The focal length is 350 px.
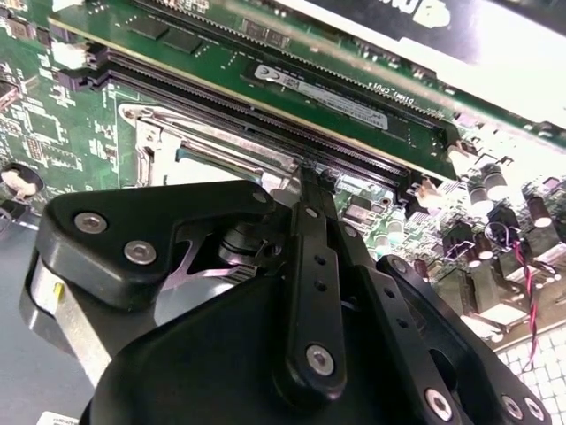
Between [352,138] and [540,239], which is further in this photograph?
[540,239]

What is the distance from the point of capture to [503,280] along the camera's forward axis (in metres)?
0.169

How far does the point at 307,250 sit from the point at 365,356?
2.9 cm

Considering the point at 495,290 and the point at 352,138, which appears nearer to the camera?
the point at 352,138

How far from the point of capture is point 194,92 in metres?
0.144

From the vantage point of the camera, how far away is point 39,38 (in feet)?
0.459

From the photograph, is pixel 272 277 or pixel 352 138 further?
pixel 352 138

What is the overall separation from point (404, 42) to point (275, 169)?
0.112 m

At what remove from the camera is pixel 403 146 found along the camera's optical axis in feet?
0.378

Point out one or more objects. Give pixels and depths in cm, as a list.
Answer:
- memory stick [318, 88]: 12.0 cm
- cover [160, 158]: 16.7 cm

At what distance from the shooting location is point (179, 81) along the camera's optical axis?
137mm

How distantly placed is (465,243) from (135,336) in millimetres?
151

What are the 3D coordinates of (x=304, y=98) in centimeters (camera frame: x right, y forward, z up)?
(0.8, 11.4, 3.6)

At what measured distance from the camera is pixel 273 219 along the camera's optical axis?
11.7 cm

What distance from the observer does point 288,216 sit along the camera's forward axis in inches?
4.82

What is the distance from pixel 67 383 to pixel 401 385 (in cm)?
19.5

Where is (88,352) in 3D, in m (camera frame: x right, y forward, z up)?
(-0.037, 0.067, -0.027)

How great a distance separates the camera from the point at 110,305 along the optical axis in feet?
0.229
